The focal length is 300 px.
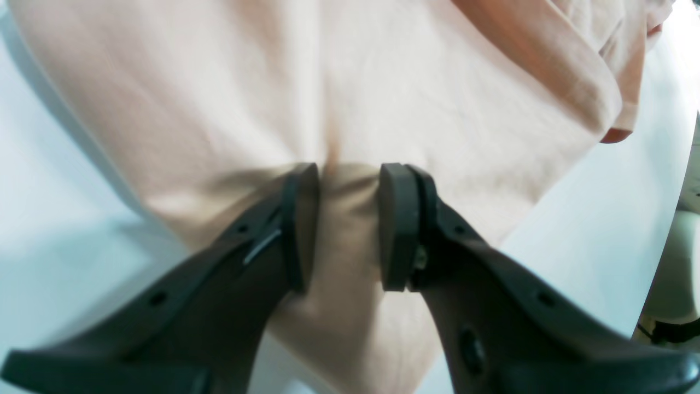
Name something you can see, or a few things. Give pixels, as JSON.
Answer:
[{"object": "t-shirt", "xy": [350, 98]}]

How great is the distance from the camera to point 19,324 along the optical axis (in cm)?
7.8

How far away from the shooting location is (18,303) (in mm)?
78

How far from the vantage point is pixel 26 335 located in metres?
0.078
